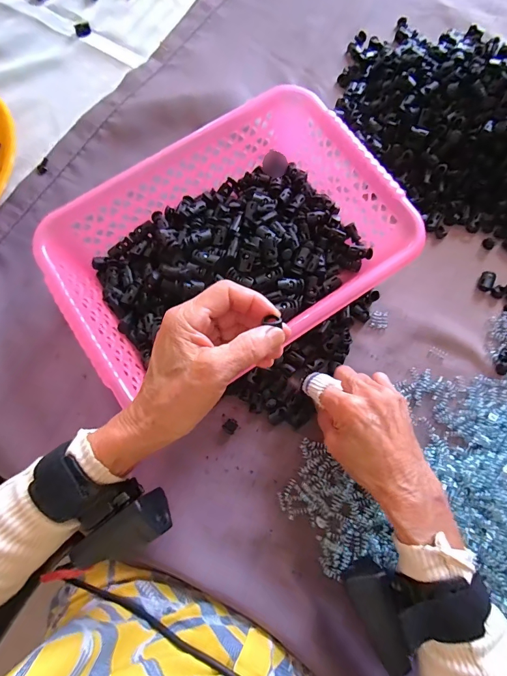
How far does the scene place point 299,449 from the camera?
36.2 centimetres

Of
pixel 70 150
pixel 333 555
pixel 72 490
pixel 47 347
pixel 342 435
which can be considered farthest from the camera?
pixel 70 150

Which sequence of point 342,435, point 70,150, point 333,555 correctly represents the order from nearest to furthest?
point 342,435 < point 333,555 < point 70,150

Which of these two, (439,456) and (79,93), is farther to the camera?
(79,93)

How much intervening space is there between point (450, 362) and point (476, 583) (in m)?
0.196

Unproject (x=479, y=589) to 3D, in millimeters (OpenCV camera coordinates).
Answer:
(159, 177, 262)

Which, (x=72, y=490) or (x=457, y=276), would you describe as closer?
(x=72, y=490)

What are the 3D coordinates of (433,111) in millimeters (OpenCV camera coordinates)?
(194, -244, 403)

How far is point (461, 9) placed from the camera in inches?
19.02

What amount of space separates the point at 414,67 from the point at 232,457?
0.468 meters

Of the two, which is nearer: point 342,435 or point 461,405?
point 342,435

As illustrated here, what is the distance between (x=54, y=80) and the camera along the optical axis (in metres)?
0.462

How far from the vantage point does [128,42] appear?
18.88 inches

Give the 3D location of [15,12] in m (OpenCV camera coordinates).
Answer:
(-0.311, -0.425, 0.487)

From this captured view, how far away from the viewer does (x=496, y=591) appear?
0.315 m

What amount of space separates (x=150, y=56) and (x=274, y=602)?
2.037 feet

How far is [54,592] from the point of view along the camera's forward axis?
0.384 m

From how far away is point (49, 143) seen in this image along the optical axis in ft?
1.442

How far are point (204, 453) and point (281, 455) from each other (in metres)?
0.074

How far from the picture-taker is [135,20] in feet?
1.600

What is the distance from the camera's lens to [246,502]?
0.349 meters

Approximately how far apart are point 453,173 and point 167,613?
1.649 ft

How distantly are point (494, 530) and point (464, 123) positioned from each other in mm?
401
